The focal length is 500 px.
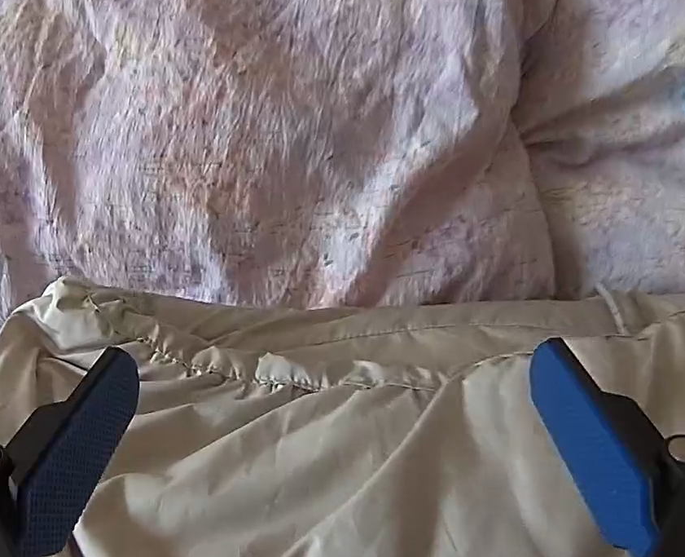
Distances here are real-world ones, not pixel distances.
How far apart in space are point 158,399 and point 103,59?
193 mm

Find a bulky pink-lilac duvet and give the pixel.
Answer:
(208,102)

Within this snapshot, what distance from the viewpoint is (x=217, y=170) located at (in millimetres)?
240

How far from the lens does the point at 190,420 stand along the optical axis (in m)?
0.170

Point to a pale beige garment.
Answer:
[338, 501]

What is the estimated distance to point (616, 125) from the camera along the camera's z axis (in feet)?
0.947

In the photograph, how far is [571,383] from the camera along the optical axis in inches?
3.81

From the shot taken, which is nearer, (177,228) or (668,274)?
(177,228)

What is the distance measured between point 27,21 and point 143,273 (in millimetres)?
181

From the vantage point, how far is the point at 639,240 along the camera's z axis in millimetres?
284

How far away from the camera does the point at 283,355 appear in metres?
0.189

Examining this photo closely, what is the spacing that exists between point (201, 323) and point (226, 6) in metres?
0.169

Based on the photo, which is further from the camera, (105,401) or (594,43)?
(594,43)

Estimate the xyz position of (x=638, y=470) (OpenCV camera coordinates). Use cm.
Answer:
(4.9, 3.4, 6.9)

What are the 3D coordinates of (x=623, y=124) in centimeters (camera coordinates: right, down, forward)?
(18.9, -9.7, 28.7)

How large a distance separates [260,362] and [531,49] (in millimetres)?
268

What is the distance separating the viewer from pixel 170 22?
0.233m

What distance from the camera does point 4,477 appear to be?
65mm

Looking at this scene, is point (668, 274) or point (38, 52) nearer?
point (38, 52)
